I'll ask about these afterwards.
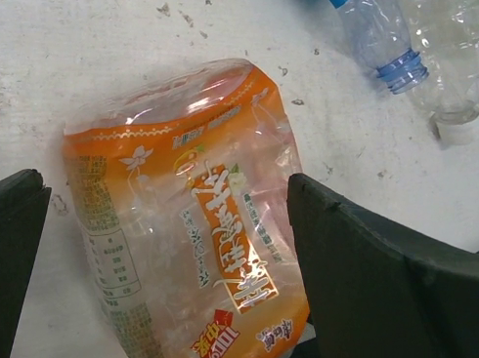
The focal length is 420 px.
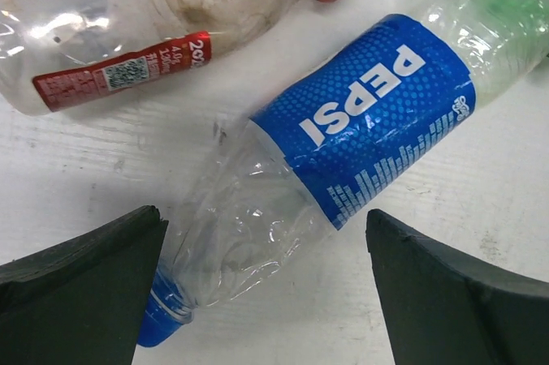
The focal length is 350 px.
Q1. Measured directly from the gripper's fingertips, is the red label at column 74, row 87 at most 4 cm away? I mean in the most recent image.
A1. no

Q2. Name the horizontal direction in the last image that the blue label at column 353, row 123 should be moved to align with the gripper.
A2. left

